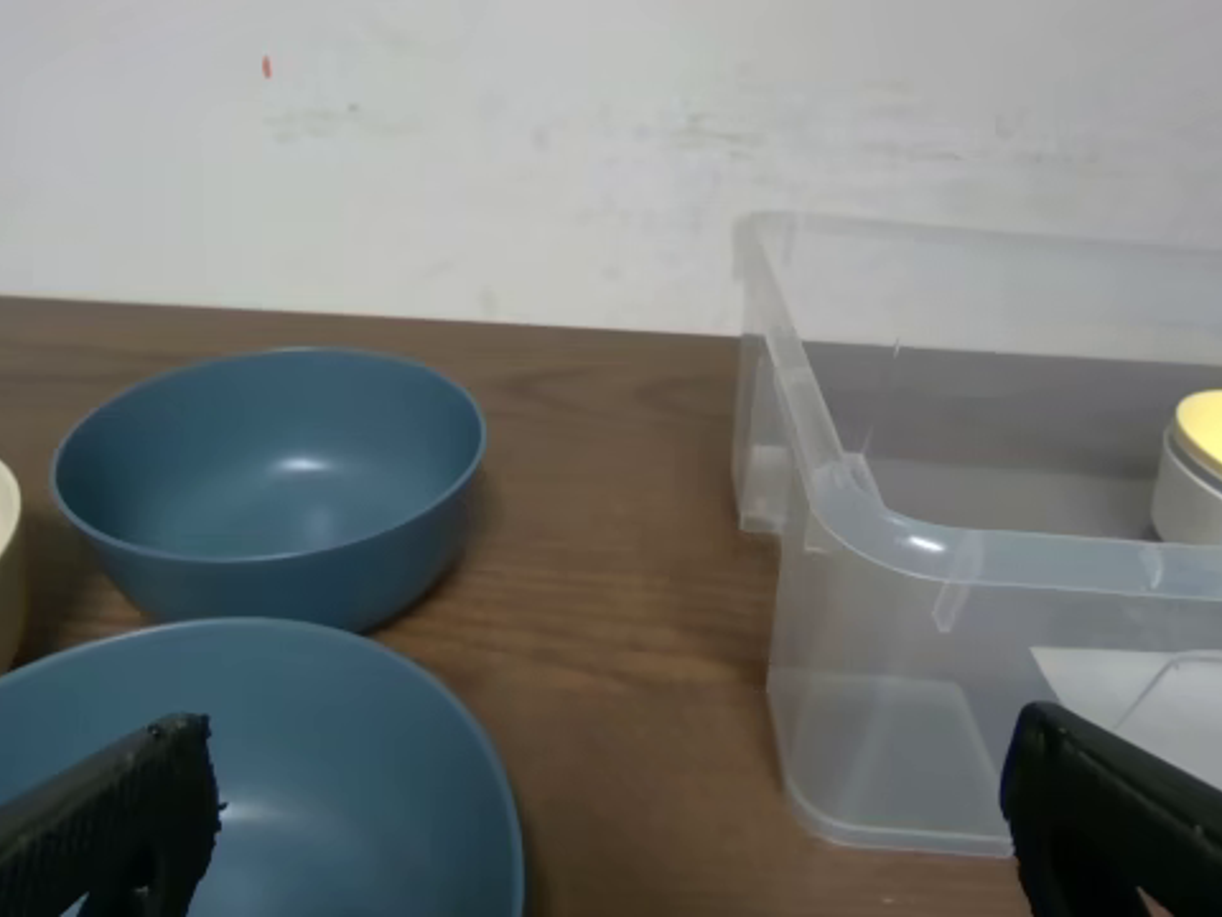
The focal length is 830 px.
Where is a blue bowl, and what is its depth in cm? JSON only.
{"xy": [263, 480], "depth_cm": 40.1}
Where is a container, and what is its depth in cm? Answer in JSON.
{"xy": [976, 365], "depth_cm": 44.1}
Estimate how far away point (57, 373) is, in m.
0.500
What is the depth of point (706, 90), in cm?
51.9
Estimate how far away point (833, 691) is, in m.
0.232
